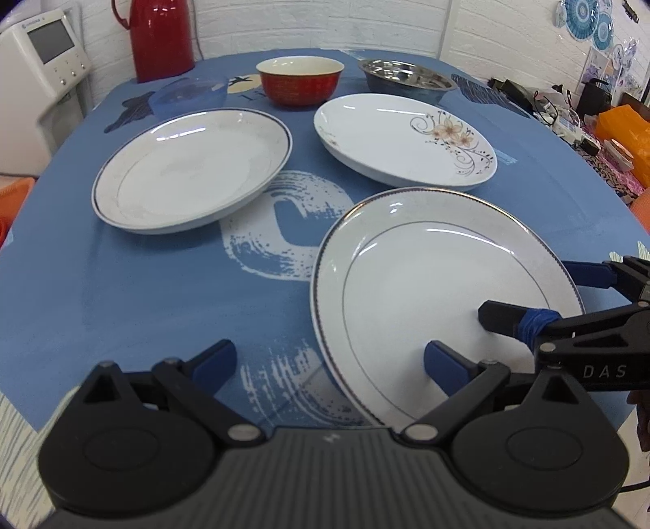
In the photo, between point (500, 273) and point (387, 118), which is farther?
point (387, 118)

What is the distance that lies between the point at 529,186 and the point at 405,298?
0.795 feet

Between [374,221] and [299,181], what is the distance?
0.290 ft

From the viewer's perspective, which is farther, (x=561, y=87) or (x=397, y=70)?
(x=561, y=87)

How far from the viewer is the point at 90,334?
5.70 inches

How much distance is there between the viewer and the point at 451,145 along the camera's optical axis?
296mm

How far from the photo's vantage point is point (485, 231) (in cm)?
20.5

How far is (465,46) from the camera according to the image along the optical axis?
0.69 metres

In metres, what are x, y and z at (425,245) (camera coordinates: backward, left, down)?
(-0.198, -0.061, -0.017)

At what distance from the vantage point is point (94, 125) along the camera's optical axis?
0.33 meters

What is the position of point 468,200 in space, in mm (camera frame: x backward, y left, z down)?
(-204, -98, -52)

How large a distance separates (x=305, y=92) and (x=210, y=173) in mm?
158

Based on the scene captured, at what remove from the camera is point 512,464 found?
0.142 ft

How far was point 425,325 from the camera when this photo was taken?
0.548 ft

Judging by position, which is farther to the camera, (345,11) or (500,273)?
(345,11)

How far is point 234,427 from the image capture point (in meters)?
0.06

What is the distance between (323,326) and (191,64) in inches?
26.05

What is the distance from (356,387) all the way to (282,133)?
0.694 feet

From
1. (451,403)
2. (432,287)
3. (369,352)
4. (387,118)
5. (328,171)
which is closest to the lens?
(451,403)

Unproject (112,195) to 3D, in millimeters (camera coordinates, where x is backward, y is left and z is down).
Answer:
(-200, 189, -64)

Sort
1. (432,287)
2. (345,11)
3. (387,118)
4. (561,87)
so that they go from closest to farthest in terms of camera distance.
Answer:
(432,287) → (387,118) → (345,11) → (561,87)

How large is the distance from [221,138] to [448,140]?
0.796 ft

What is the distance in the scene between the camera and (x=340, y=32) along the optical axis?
0.60 metres
